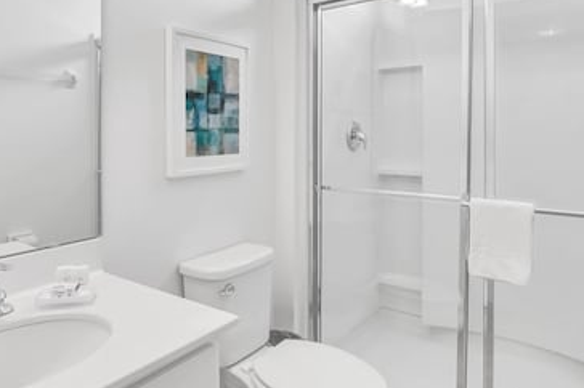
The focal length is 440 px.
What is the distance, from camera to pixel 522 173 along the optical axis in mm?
1802

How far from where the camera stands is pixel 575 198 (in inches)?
72.3

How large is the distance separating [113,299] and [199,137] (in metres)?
0.71

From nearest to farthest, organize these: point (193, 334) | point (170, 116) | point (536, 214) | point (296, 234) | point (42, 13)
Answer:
point (193, 334)
point (42, 13)
point (170, 116)
point (536, 214)
point (296, 234)

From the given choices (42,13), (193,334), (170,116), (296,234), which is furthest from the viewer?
(296,234)

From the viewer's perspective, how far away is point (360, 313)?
7.52ft

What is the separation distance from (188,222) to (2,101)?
759 mm

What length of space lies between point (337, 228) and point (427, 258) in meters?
0.44

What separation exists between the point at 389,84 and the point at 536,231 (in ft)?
2.87

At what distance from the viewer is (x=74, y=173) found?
124 cm

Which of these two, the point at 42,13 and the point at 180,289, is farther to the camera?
the point at 180,289

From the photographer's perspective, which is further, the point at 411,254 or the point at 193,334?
the point at 411,254

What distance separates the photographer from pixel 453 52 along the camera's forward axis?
1.85 metres

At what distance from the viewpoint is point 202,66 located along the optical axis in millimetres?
1607

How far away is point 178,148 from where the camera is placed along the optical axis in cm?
154

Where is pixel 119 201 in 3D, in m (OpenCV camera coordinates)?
(-0.55, 0.02, 1.39)

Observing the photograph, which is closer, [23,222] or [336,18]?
[23,222]

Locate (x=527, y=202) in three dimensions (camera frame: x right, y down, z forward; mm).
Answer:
(868, 22, 1730)

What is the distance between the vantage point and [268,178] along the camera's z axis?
6.79ft

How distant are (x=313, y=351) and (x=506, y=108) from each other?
117 cm

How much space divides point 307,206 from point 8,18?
141cm

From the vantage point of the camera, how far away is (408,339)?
2.26 meters

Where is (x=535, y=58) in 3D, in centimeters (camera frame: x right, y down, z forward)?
(96, -54, 177)
